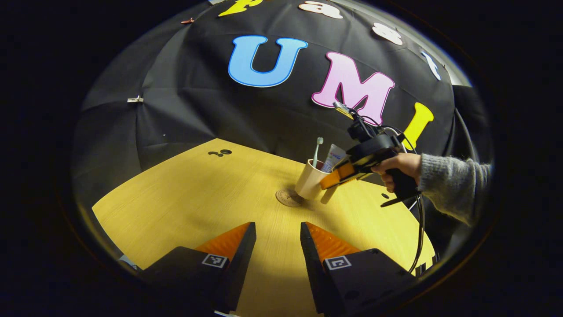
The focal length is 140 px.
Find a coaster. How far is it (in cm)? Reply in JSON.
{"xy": [288, 197], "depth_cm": 43.3}
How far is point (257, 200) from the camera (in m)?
0.38
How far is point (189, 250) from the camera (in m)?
0.07
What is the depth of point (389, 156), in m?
0.22
